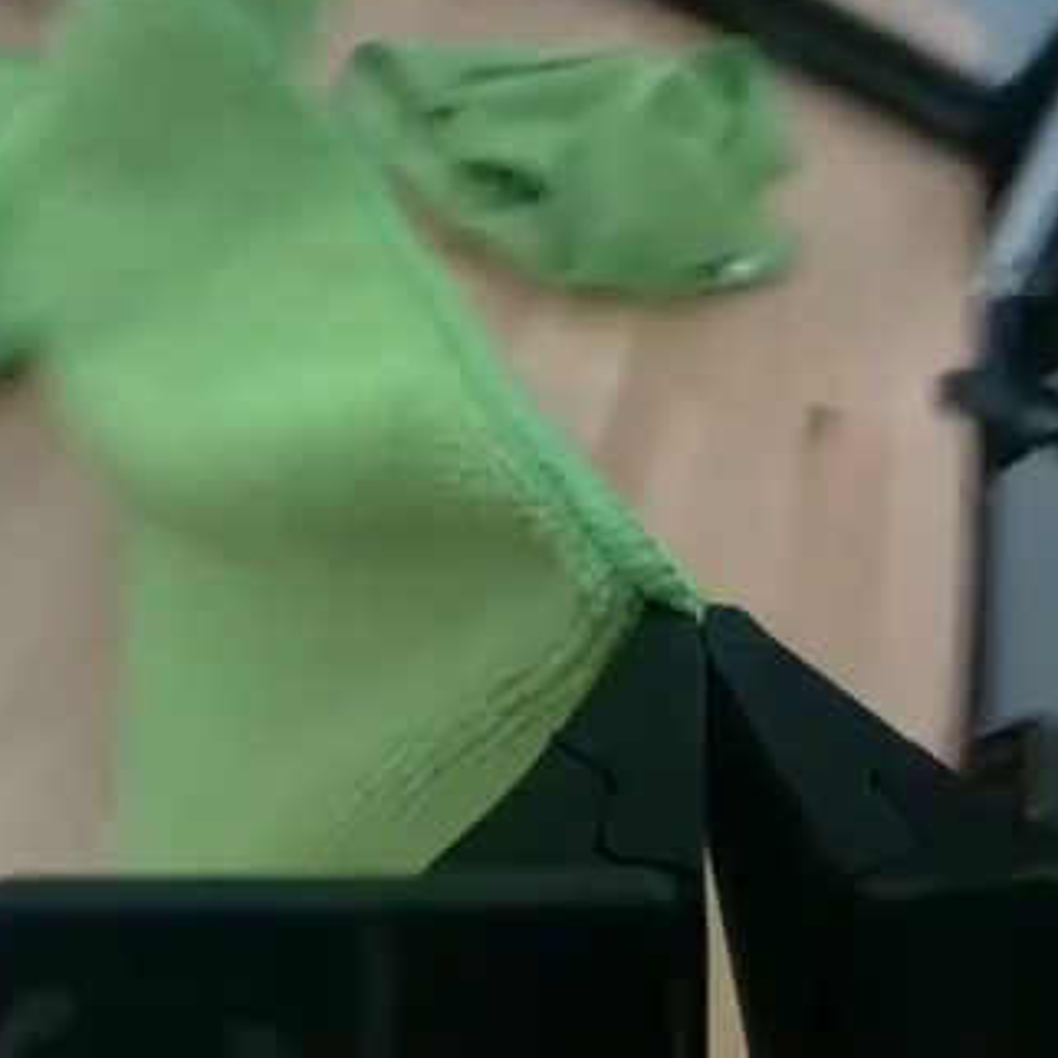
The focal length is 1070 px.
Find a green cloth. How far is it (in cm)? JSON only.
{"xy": [602, 159], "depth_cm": 48.0}
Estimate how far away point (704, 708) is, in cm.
8.3
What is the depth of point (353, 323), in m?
0.152
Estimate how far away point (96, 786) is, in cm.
32.4
